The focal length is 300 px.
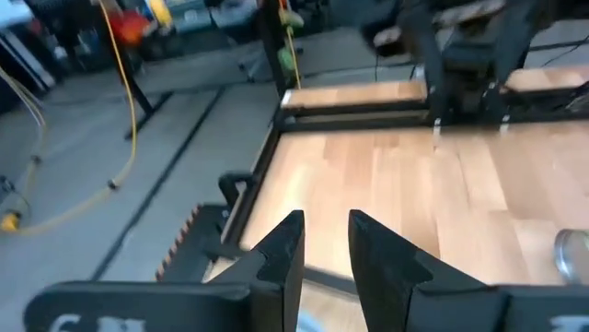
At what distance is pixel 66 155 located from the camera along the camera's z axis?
100.27 inches

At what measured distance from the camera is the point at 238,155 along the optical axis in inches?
79.55

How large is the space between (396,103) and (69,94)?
4380 mm

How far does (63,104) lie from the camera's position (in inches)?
135.93

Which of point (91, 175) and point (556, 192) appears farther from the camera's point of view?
point (91, 175)

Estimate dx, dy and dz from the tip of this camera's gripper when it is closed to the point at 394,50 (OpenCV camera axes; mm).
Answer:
(94, -146, 209)

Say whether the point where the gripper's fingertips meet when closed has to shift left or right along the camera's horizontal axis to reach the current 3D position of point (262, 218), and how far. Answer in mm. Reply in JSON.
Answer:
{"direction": "left", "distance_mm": 68}

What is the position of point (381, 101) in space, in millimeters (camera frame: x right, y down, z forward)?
(181, -143, 636)

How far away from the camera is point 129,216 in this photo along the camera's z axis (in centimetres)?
180.8

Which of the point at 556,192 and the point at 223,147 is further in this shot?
the point at 223,147

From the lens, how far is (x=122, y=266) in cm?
153.8

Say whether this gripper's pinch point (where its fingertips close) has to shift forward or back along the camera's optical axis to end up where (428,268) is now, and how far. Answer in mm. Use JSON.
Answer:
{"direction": "back", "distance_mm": 46}

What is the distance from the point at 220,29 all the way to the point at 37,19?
256.0 centimetres

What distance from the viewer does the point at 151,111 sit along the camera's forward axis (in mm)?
2818

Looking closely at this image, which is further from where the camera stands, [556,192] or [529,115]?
[529,115]

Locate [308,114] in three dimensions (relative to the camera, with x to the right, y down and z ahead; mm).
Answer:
(27, -123, 678)

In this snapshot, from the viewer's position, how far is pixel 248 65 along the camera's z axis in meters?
3.05

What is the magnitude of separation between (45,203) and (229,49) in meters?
2.44

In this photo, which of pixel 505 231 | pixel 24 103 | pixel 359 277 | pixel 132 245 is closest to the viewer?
pixel 359 277

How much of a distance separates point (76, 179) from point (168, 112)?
90.7cm

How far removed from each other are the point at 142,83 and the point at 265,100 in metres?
1.82

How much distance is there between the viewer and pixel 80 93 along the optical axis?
359.7 centimetres

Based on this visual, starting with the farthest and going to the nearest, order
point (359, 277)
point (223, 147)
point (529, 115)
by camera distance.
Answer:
1. point (223, 147)
2. point (529, 115)
3. point (359, 277)

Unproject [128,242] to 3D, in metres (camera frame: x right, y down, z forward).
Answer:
(-0.946, 0.408, 1.659)

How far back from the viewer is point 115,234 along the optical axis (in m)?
1.72

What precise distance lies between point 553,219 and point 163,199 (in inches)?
74.39

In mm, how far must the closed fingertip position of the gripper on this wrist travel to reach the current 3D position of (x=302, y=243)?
26
